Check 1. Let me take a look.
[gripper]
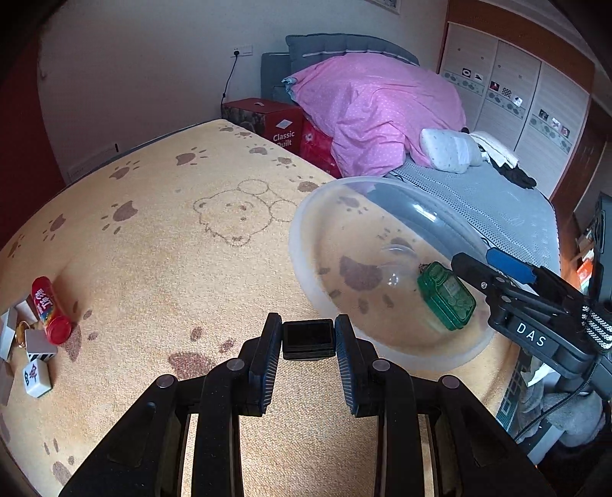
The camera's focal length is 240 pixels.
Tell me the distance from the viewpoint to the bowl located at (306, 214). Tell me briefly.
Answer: 213 mm from the camera.
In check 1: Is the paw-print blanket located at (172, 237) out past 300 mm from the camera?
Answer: no
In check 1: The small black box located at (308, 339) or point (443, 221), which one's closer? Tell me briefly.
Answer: The small black box located at (308, 339), I think.
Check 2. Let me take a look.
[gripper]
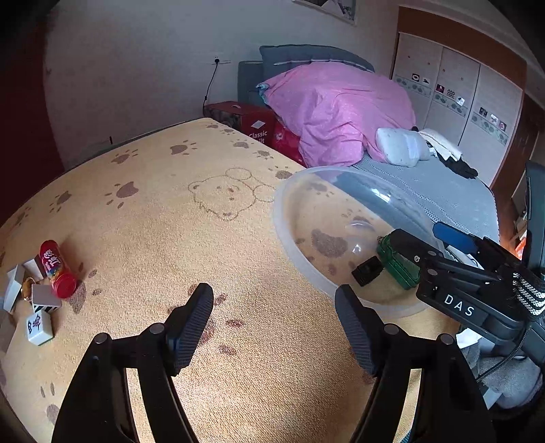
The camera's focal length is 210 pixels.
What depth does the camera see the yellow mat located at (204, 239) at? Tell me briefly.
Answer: Close to 218 mm.
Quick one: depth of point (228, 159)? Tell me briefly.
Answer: It's 340 mm away.
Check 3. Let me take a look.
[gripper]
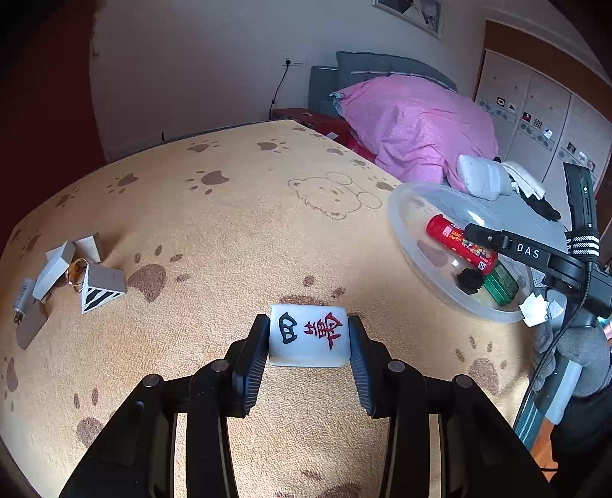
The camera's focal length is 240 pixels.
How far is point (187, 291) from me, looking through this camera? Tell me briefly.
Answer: Estimated at 179 mm.
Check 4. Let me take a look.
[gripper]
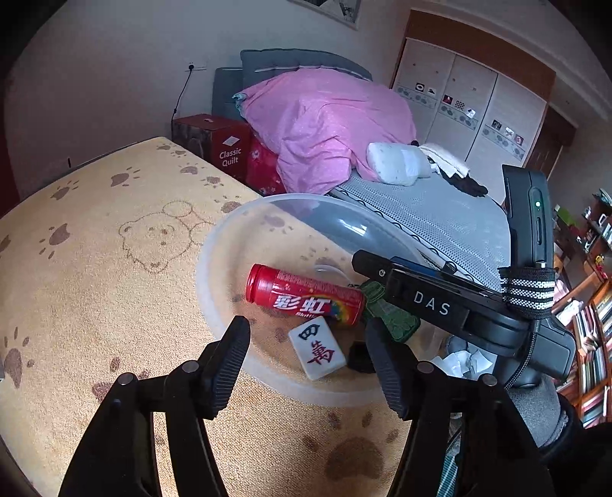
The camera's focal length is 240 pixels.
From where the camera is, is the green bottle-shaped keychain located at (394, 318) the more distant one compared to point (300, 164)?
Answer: no
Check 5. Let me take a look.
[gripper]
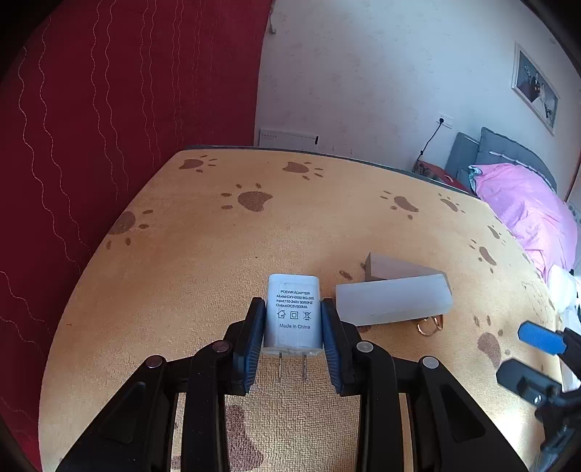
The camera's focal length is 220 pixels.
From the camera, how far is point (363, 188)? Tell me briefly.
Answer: Looks like 313 mm.
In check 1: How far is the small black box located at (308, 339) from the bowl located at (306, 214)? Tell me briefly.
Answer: 129 mm
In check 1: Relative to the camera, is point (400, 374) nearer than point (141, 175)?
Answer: yes
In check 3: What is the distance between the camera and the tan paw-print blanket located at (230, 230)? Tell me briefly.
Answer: It's roughly 232 mm from the lens.
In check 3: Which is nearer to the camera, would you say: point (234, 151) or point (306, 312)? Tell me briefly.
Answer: Point (306, 312), by the look of it.
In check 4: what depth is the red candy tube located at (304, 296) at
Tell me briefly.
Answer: It's roughly 175 mm from the lens.
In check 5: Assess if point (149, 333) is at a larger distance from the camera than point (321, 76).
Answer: no
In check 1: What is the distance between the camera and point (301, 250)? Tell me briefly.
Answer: 184 mm or so.
